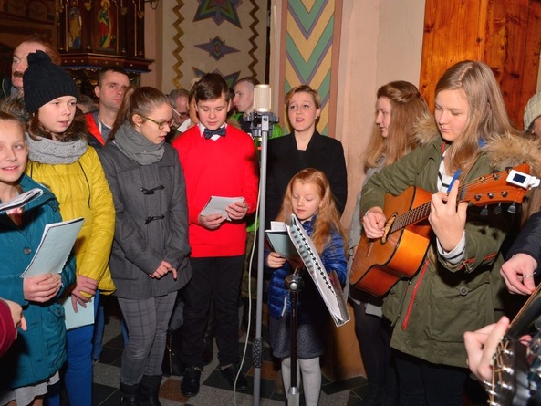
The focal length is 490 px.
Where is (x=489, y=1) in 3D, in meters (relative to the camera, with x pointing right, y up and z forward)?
(1.13, 1.04, 2.52)

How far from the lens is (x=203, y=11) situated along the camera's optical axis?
861cm

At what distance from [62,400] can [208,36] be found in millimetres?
7217

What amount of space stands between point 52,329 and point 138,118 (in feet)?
3.82

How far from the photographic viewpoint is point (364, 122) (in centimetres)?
328

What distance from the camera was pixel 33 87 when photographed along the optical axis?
87.4 inches

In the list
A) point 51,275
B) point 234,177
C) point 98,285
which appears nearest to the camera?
point 51,275

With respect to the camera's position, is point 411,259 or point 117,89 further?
point 117,89

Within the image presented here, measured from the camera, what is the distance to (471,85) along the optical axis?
1804mm

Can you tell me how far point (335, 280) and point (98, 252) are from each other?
4.22 feet

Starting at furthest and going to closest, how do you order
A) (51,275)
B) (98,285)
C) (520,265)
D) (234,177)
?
1. (234,177)
2. (98,285)
3. (51,275)
4. (520,265)

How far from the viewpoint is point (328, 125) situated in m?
3.40

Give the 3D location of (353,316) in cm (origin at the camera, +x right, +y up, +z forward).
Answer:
(51, -70, 302)

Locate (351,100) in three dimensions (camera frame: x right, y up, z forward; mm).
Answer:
(553, 696, 3327)

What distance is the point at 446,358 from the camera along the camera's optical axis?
1.86m

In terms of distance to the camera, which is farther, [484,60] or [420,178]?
[484,60]

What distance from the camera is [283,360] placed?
2.56m

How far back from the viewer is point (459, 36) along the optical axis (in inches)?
105

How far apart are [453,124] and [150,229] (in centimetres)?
160

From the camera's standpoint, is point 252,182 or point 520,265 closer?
point 520,265

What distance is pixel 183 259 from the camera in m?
2.73

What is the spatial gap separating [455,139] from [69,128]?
175cm

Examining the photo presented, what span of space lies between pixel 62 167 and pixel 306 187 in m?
1.18
